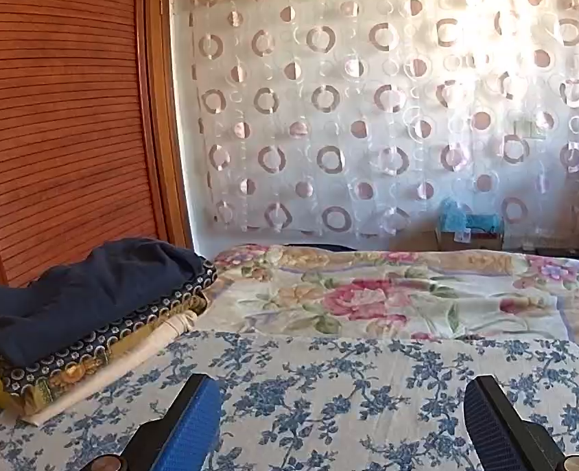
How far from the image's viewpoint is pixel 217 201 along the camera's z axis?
8.172 feet

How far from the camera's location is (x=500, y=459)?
8.1 cm

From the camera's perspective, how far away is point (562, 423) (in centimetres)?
31.1

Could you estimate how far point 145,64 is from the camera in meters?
1.344

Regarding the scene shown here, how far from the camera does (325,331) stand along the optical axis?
41.88 inches

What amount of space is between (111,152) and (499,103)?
5.599ft

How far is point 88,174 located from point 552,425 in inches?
47.67

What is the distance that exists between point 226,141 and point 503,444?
2.391 m

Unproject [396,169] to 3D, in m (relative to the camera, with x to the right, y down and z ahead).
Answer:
(0.534, -0.340, 2.101)

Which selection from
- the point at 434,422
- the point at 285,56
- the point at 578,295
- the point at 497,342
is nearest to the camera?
the point at 434,422

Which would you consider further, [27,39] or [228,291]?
[228,291]

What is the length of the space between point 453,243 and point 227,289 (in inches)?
45.12

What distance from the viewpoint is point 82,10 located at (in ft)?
3.375

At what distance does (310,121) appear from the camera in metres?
2.179

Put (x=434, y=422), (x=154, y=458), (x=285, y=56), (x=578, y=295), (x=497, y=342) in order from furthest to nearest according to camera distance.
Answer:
1. (x=285, y=56)
2. (x=578, y=295)
3. (x=497, y=342)
4. (x=434, y=422)
5. (x=154, y=458)

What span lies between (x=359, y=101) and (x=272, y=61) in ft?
1.704

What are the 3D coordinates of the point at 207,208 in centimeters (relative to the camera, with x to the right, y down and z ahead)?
(-49.0, -16.5, 252.9)

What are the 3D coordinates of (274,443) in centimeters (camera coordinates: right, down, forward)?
(-1.8, 18.9, 35.9)

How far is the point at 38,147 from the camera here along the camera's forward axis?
939mm

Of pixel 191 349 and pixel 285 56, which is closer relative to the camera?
pixel 191 349

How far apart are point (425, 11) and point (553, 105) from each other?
0.778 m

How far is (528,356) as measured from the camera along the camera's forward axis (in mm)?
419

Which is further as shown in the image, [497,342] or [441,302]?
[441,302]
